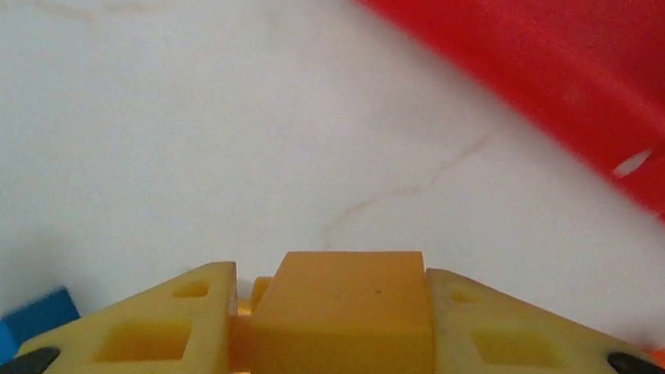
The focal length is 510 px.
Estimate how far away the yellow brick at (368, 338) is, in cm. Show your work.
True size: about 2.6 cm
Edge pixels: (251, 338), (433, 338)
Size in the image = 433 - 251 = 182 px
Distance from the camera = focal length * true size / size in the image = 510 * 2.6 / 182 = 7.3 cm
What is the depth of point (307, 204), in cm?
18.1
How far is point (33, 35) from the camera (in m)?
0.197
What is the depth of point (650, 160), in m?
0.128
